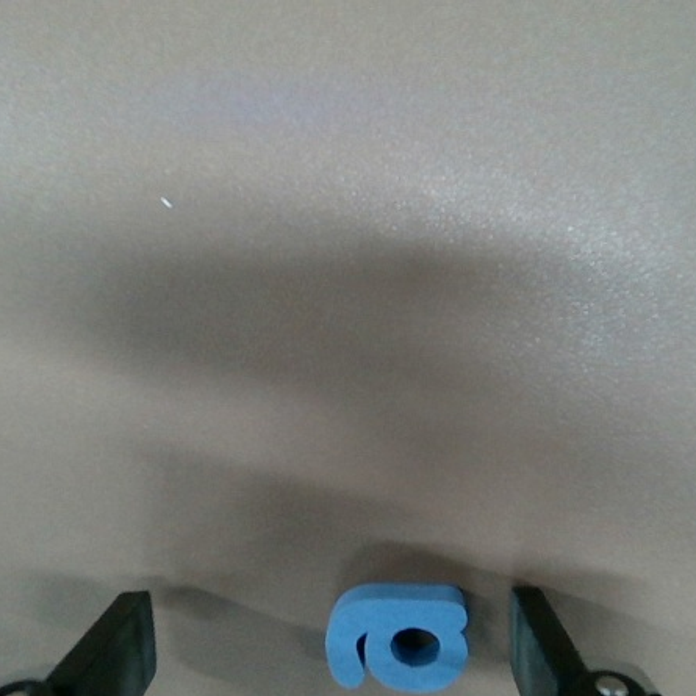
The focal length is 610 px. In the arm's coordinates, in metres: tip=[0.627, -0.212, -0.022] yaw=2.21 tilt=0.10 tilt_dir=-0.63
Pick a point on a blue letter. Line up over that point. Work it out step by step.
Blue letter: pixel (398, 637)
Spot straight below the gripper: (333, 598)
Gap right in the picture: about 0.019 m
Gap up in the picture: about -0.002 m
Picture right, in the arm's axes = (cos(yaw), sin(yaw)) = (cos(2.21), sin(2.21)) = (-0.597, 0.803)
Picture up, in the arm's axes = (-sin(yaw), cos(yaw)) = (-0.803, -0.597)
Move = gap right * picture right + gap up * picture up = 0.019 * (-0.597, 0.803) + (-0.002) * (-0.803, -0.597) = (-0.010, 0.016) m
Goal = tip + move = (0.627, -0.212) + (-0.010, 0.016) = (0.617, -0.196) m
Distance to move = sqrt((-0.010)^2 + 0.016^2) = 0.019 m
Lined up already (within 0.02 m)? 0.019 < 0.02, so yes
